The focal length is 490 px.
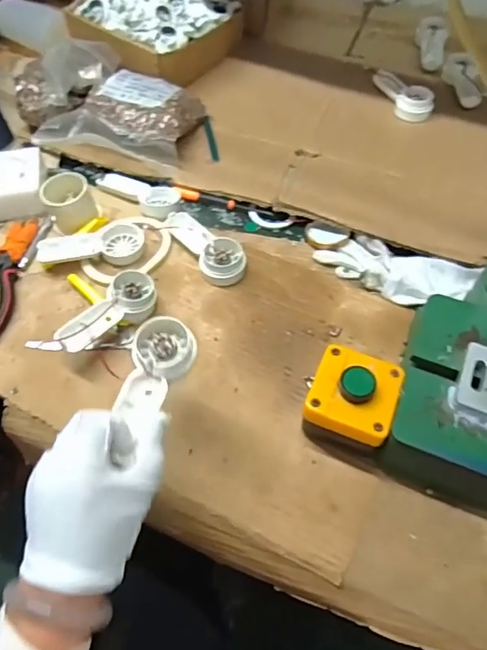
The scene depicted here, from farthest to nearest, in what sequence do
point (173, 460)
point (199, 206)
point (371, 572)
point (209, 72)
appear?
point (209, 72) > point (199, 206) > point (173, 460) > point (371, 572)

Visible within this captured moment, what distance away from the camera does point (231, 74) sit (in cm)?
73.1

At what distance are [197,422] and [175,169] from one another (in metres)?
0.33

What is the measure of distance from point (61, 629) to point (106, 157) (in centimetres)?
52.3

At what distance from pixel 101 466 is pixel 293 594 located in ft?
0.65

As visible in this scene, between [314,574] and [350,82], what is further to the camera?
[350,82]

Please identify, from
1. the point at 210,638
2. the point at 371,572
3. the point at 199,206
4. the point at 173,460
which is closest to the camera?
the point at 371,572

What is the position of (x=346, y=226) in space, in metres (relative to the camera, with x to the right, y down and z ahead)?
(0.118, -0.112, 0.565)

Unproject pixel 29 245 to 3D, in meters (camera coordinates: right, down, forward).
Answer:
(-0.241, -0.090, 0.556)

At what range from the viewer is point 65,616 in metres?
0.31

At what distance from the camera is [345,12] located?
0.88 m

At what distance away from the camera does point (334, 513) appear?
0.40 metres

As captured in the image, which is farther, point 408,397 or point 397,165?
point 397,165

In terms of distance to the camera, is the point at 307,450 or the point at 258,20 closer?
the point at 307,450

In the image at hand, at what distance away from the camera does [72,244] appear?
21.40 inches

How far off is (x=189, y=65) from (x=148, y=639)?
2.272ft

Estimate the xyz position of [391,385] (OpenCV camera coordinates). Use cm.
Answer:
(12.1, 4.9, 40.3)

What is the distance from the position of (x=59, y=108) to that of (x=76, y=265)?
22.9 centimetres

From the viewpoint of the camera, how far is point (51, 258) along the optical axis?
538 mm

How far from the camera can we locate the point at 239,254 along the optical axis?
20.75 inches

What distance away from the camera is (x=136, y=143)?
0.60 metres

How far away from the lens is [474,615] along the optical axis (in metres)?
0.36

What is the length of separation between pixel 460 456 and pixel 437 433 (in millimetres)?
23
